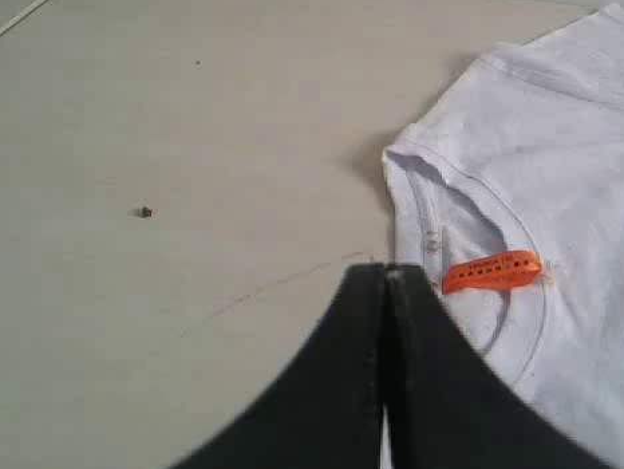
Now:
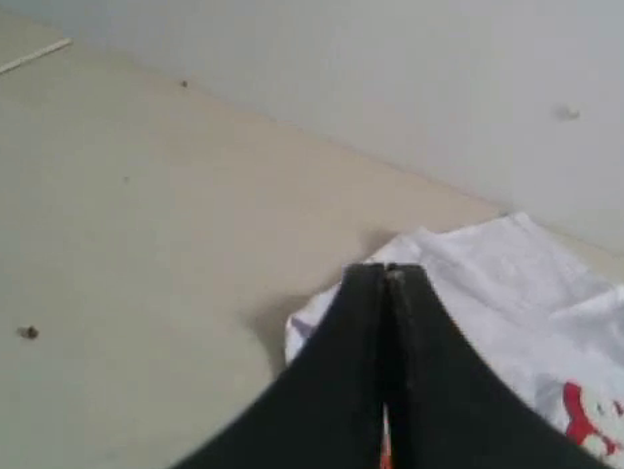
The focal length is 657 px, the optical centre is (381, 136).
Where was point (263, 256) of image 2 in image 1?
[346, 104]
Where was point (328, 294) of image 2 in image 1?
[420, 124]
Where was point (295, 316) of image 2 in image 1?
[389, 149]
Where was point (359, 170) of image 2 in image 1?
[427, 3]
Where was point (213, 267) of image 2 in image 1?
[300, 123]
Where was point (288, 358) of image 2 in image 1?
[391, 188]
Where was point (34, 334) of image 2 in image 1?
[148, 213]
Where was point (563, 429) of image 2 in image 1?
out of view
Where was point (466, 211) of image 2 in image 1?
[549, 15]
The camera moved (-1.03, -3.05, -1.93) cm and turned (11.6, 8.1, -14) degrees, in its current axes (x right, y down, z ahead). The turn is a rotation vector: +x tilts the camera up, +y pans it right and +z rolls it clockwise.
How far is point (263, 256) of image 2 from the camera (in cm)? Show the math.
Match in image 1: (346, 104)
Lens distortion: small
With the camera's turn undone = (346, 104) rotated by (-11.6, -8.1, 14) degrees = (244, 218)
Parallax in y = 218 - 256 = -38 px
Pixels from centre = 218 - 136 = 82 px
Depth = (focal length * move down - pixels from centre * move ahead) / parallax = (657 * (-3.05) - 82 * (-1.93)) / (-38) = (-2003.85 - (-158.26)) / (-38) = -1845.59 / (-38) = 48.6 cm
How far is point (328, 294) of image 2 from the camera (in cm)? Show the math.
Match in image 1: (420, 124)
Lens distortion: small
With the camera's turn undone = (420, 124) rotated by (-11.6, -8.1, 14) degrees = (313, 256)
Parallax in y = 256 - 294 = -38 px
Pixels from centre = 256 - 136 = 120 px
Depth = (focal length * move down - pixels from centre * move ahead) / parallax = (657 * (-3.05) - 120 * (-1.93)) / (-38) = (-2003.85 - (-231.6)) / (-38) = -1772.25 / (-38) = 46.6 cm
